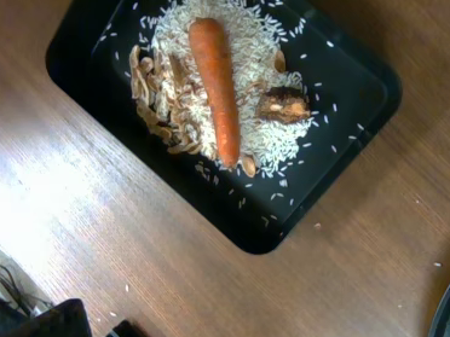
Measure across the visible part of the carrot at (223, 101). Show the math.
True size: about 12.0 cm
Endpoints: (202, 18), (238, 160)
Size in the image = sqrt((238 - 202)^2 + (160 - 18)^2) = 146 px
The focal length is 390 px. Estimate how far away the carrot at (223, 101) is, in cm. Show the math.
Depth = focal length * true size / size in the image = 390 * 12.0 / 146 = 32.1 cm
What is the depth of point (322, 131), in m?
0.34
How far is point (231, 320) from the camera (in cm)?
39.4
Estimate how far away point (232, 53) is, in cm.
33.4
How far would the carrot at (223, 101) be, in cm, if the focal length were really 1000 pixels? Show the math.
Depth = focal length * true size / size in the image = 1000 * 12.0 / 146 = 82.2 cm
